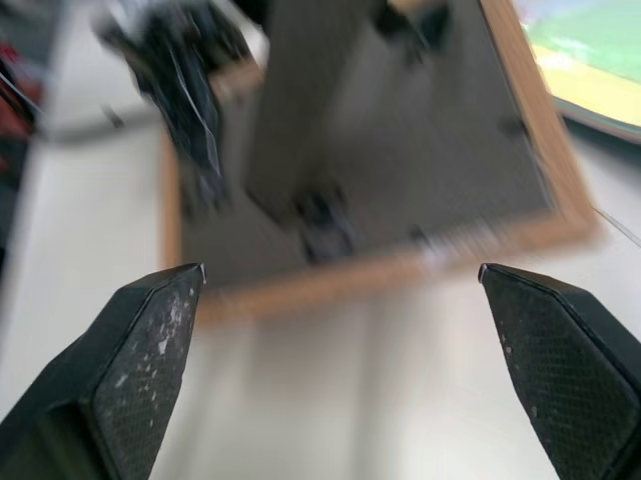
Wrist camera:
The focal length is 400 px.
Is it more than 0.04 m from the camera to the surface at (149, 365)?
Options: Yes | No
Yes
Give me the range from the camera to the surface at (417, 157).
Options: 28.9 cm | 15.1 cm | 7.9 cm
15.1 cm
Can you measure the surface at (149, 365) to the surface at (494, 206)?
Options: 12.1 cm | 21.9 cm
12.1 cm
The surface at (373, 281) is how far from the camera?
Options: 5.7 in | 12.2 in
5.7 in
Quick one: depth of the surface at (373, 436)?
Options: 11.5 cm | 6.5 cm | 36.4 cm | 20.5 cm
20.5 cm
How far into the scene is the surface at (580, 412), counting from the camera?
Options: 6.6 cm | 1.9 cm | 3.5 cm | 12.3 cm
6.6 cm
